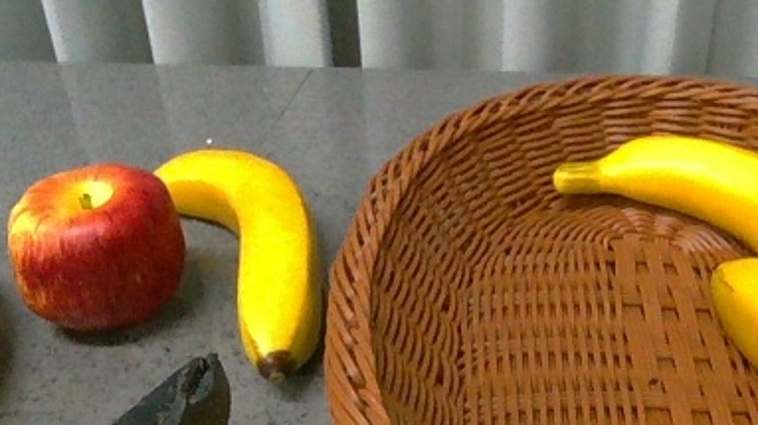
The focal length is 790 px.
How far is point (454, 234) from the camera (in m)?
0.371
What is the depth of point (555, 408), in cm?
29.8
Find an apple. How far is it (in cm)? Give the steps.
Pixel: (94, 230)
Edges: (80, 169), (114, 326)
Span in the image = sqrt((114 - 80)**2 + (326 - 169)**2) = 161 px
Physical span ~ 7.1 cm
Depth = focal length * physical span / span in the image = 790 * 7.1 / 161 = 34.8 cm
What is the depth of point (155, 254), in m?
0.346
